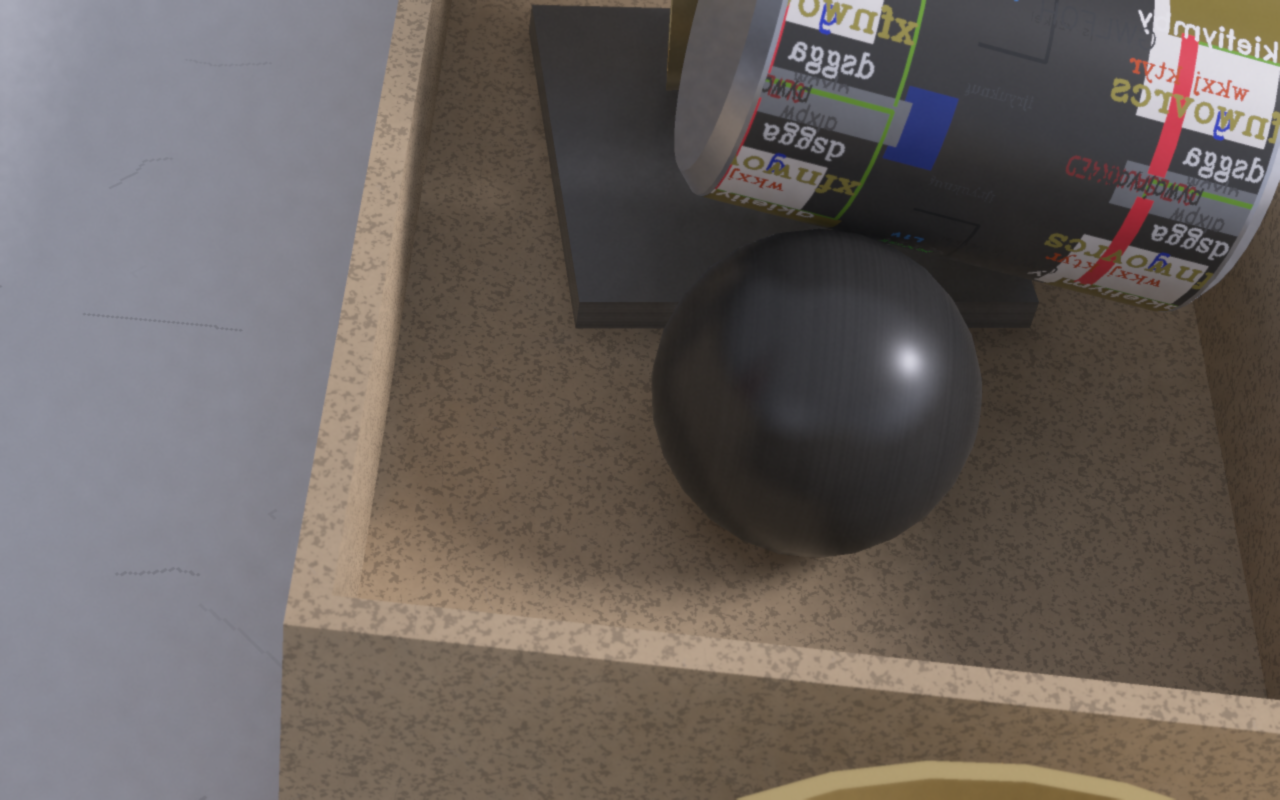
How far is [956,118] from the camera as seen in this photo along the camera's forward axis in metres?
0.432

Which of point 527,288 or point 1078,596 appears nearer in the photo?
point 1078,596

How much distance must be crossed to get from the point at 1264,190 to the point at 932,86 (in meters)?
0.070

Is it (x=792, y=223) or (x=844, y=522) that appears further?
(x=792, y=223)

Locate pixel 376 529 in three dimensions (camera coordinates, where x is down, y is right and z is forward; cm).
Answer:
(2.7, -5.4, 46.7)

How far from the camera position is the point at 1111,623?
47.5 centimetres

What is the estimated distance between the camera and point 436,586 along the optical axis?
1.506ft

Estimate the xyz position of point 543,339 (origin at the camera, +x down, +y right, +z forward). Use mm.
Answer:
(-14, -22, 511)

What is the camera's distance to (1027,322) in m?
0.533

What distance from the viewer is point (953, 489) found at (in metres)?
0.496

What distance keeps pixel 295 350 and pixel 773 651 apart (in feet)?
0.573

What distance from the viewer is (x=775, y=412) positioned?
43.2 cm

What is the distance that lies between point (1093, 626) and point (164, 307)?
0.214 meters

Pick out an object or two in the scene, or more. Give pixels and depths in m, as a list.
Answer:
- ball (816,393): 0.430 m

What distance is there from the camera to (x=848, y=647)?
46.2 cm

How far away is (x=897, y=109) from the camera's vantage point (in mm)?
431

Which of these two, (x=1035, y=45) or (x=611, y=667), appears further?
(x=1035, y=45)

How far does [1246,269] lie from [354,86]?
22.0 cm
